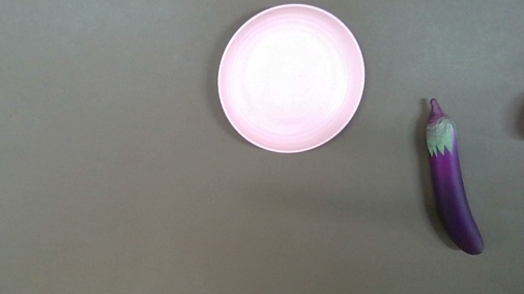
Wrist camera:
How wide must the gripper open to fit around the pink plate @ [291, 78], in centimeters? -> 20.0 centimeters
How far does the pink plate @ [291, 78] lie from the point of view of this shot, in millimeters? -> 564 millimeters
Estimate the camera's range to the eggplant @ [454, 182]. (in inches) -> 22.3 inches
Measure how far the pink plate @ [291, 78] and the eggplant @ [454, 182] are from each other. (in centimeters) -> 27.5 centimeters
